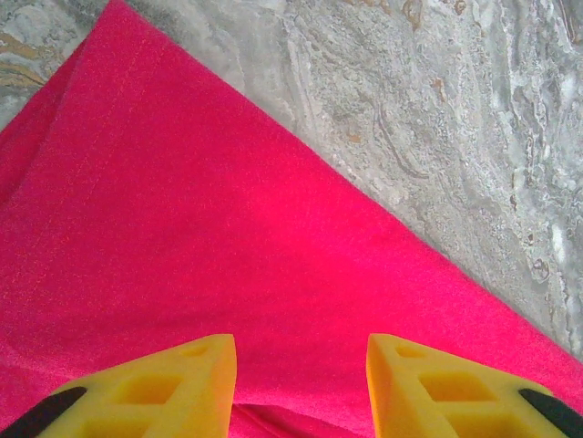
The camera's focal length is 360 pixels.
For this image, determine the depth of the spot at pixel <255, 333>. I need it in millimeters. roughly 164 millimeters
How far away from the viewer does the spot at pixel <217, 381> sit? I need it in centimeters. roughly 7.6 centimeters
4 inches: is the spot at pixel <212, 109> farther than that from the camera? yes
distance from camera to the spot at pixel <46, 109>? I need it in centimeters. roughly 12.5 centimeters
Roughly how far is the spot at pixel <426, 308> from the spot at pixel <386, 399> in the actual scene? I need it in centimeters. roughly 14.6 centimeters
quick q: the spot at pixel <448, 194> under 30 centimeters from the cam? yes
